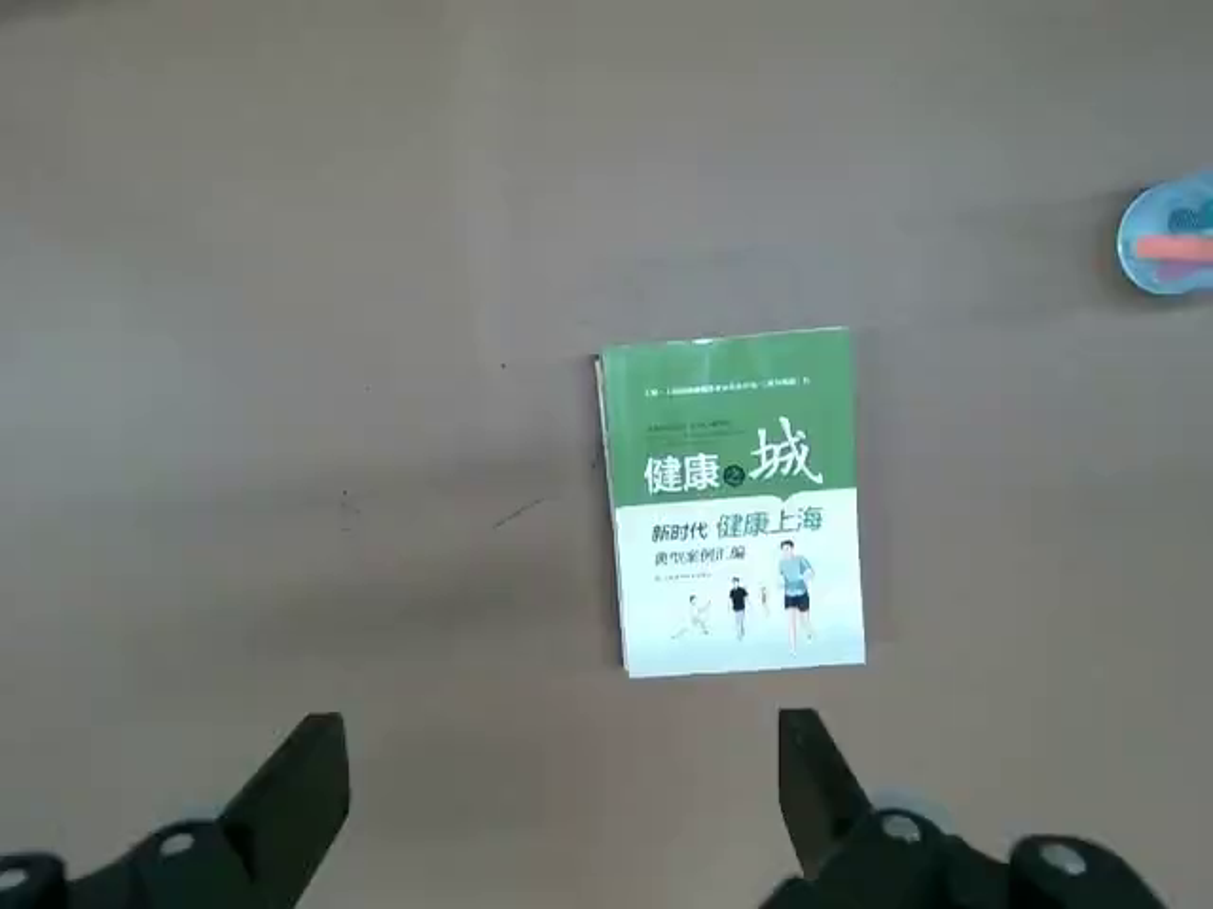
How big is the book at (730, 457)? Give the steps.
True size ~ 23.7 cm
Edge pixels: (723, 340), (745, 669)
Size in pixels = sqrt((745 - 723)**2 + (669 - 340)**2) = 330 px
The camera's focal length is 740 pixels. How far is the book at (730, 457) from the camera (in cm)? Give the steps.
Depth = focal length * true size / size in pixels = 740 * 23.7 / 330 = 53.1 cm
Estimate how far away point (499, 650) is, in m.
0.57
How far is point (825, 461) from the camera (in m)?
0.52
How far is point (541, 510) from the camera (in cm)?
56.1
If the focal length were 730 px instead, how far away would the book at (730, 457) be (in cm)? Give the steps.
Depth = focal length * true size / size in pixels = 730 * 23.7 / 330 = 52.4 cm
